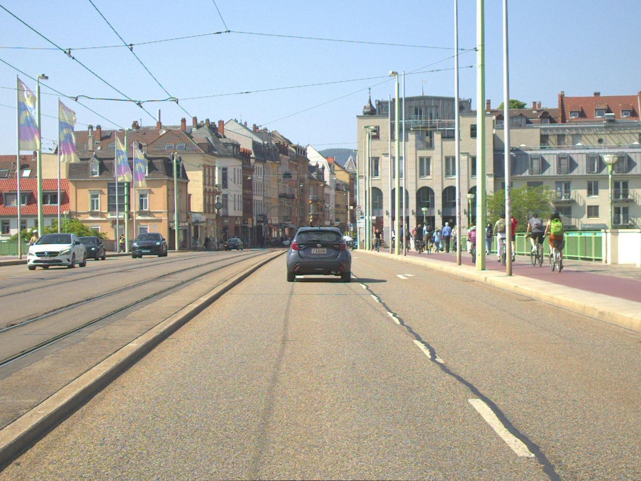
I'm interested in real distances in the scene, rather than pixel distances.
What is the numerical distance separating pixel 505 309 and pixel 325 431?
48.6 feet

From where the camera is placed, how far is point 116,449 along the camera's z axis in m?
8.98

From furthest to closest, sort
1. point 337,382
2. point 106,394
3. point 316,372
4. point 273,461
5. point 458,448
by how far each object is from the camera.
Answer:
point 316,372
point 337,382
point 106,394
point 458,448
point 273,461

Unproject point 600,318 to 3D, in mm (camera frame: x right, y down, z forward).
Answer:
(4438, 1229, 21795)

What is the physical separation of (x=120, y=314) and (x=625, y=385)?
10.3 m

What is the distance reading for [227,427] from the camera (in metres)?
10.0

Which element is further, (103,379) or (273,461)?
(103,379)

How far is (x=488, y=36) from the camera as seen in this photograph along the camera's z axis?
4188 cm

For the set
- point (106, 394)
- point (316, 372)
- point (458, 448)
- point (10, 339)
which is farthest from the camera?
point (10, 339)

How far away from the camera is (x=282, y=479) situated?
8112mm

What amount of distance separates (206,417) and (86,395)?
123 centimetres

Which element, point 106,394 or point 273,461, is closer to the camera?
point 273,461

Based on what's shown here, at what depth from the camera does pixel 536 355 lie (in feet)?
51.7

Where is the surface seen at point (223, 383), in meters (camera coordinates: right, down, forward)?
(-0.90, 1.32, 12.80)

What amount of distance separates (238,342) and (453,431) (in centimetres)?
748

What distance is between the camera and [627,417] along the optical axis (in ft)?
35.9

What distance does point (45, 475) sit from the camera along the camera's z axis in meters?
8.12

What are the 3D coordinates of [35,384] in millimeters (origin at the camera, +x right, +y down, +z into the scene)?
(-2509, 1258, 12051)

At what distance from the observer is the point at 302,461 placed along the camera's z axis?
8.63 m

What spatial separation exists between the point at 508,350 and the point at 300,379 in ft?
13.4

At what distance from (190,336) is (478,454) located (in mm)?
9158

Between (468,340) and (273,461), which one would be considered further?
(468,340)

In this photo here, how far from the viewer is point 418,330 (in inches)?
759
